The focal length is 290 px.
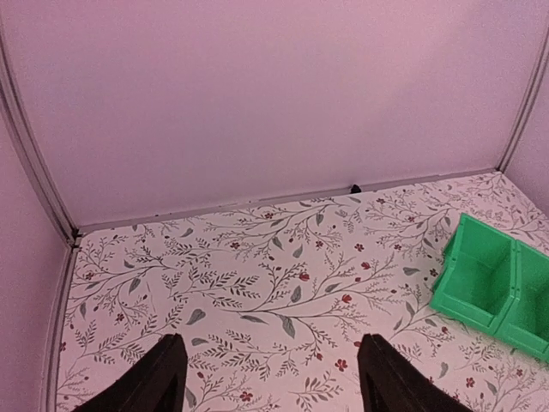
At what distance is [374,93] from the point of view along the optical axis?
501 millimetres

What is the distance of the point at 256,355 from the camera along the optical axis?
0.344 metres

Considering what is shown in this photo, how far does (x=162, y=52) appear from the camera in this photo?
37.0 centimetres

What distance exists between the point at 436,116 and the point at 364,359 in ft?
2.088

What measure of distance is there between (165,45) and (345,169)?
0.422 meters

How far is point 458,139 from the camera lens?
0.629 meters

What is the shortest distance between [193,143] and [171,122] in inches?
2.20

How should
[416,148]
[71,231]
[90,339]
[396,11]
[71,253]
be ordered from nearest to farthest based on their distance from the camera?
[90,339], [396,11], [71,253], [71,231], [416,148]

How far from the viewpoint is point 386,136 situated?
0.574 meters

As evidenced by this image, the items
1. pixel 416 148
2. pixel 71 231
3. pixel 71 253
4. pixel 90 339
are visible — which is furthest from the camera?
pixel 416 148

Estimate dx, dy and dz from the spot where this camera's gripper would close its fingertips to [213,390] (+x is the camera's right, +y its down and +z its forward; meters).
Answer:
(-0.073, 0.181, 0.211)

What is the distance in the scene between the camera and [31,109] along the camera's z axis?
1.150 feet

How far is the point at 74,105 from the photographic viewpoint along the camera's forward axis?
0.375 m

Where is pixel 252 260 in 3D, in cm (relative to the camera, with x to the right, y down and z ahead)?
(-3.1, 9.5, 46.5)

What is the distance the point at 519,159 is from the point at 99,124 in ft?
3.547

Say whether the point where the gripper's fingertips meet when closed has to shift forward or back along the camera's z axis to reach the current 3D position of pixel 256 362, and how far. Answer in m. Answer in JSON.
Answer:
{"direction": "forward", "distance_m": 0.244}

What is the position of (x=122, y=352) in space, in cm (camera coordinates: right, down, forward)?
(-20.5, 20.7, 33.0)

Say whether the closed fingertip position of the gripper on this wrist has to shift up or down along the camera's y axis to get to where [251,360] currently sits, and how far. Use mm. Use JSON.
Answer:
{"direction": "down", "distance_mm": 152}

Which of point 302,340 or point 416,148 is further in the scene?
point 416,148

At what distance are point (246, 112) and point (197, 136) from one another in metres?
0.092

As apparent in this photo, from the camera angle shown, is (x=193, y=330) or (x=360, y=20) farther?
(x=360, y=20)

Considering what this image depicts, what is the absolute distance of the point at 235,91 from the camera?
0.441m

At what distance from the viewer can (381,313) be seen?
390 mm

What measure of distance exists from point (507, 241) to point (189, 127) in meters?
0.590

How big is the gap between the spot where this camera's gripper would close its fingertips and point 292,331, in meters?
0.307

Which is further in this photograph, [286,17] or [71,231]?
[71,231]

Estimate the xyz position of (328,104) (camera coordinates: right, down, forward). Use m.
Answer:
(0.100, -0.173, 0.495)
